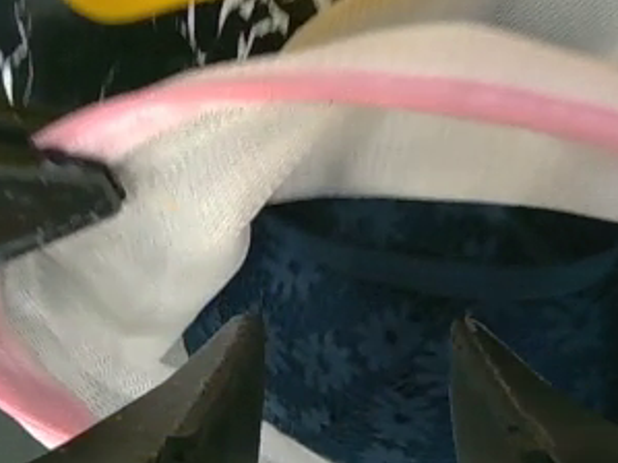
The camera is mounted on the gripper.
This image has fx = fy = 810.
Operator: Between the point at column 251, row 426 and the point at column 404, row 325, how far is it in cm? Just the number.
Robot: 4.8
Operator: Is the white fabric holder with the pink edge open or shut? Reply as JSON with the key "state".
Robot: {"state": "open"}
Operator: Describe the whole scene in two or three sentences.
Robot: A dark blue fabric item with a floral pattern lies in a white, mesh-like fabric holder edged in pink. Black gripper fingers reach in from the bottom of the view, and another dark object touches the pink edge at the left. Part of something yellow and a black surface with white markings show at the top.
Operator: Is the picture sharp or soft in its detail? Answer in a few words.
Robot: Soft and somewhat blurry
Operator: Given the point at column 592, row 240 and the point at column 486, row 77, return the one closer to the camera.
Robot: point at column 486, row 77
